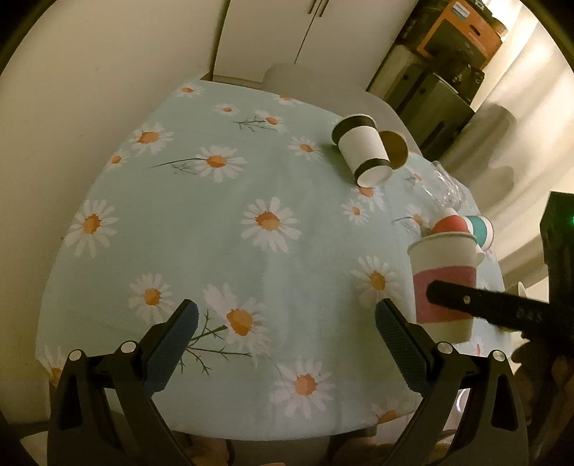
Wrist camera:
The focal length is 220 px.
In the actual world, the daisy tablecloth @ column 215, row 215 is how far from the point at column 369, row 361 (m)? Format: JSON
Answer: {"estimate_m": 0.202}
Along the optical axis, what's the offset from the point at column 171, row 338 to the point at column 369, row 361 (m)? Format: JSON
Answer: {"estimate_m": 0.098}
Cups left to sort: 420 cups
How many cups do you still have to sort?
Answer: I still have 420 cups to sort.
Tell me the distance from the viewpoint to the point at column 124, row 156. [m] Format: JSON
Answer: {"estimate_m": 0.198}
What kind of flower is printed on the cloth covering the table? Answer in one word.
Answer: Daisies
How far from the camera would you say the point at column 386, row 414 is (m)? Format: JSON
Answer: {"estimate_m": 0.151}
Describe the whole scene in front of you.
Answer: A table with a floral cover fills most of the view, and its left side is clear. Several cups or cup-like containers are gathered along the right side and towards the far end. Your gripper reaches in from the bottom of the view, and pale cabinet doors and a curtain are visible in the background.
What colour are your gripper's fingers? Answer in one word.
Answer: Black
